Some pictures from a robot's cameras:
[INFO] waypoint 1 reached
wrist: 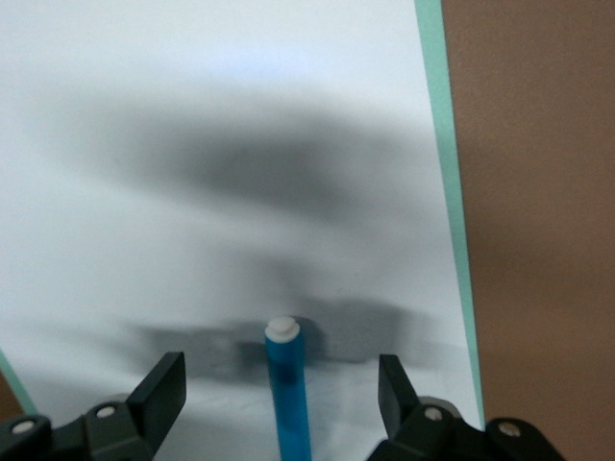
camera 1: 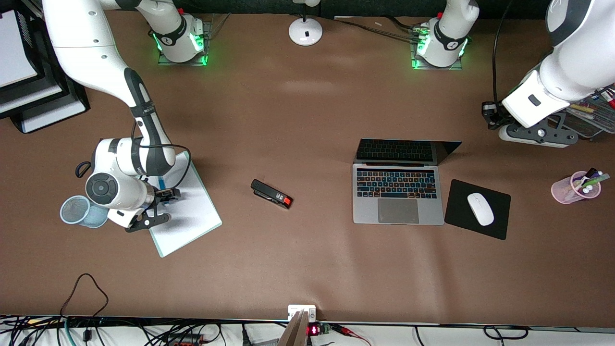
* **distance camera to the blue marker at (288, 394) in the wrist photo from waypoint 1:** 16.8 centimeters.
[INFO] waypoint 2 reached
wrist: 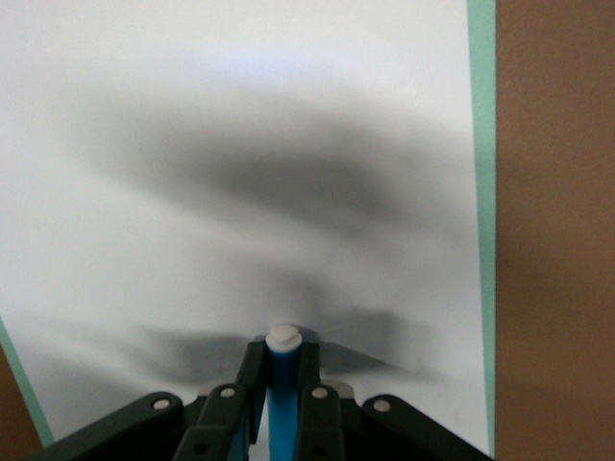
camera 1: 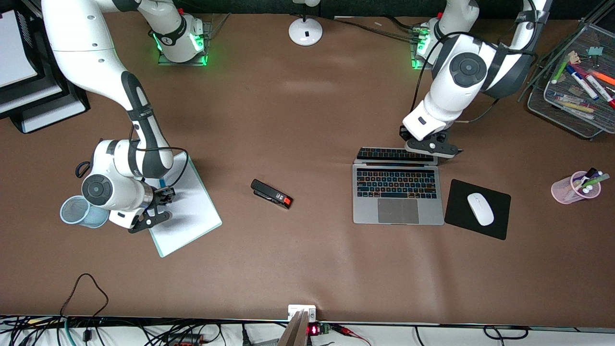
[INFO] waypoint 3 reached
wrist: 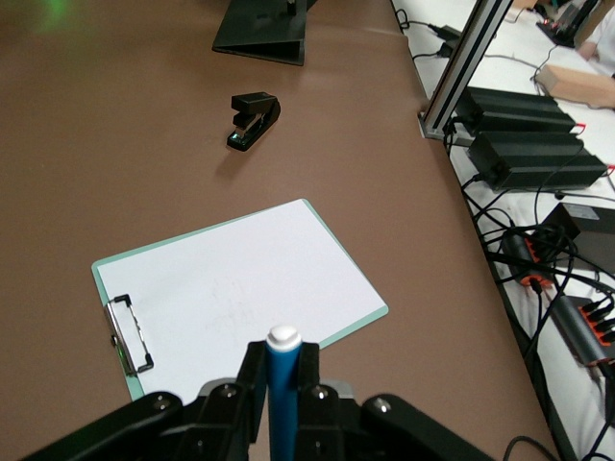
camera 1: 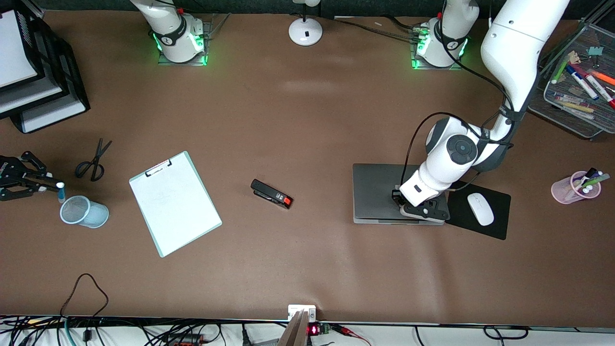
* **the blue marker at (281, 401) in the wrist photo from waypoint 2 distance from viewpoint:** 15.0 centimeters.
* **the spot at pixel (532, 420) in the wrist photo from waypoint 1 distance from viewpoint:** 19.3 centimeters.
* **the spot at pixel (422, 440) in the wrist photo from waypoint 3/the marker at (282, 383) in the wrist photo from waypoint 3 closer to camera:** The spot at pixel (422, 440) in the wrist photo from waypoint 3.
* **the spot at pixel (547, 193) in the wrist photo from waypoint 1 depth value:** 15.8 centimeters.
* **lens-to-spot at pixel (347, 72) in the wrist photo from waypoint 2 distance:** 13.3 centimeters.
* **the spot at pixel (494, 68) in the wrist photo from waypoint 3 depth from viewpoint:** 111.8 centimeters.
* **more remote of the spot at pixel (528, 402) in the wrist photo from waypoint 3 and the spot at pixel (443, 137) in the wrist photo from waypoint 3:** The spot at pixel (443, 137) in the wrist photo from waypoint 3.
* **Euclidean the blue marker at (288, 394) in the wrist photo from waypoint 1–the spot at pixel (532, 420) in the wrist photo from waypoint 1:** 13.1 centimeters.
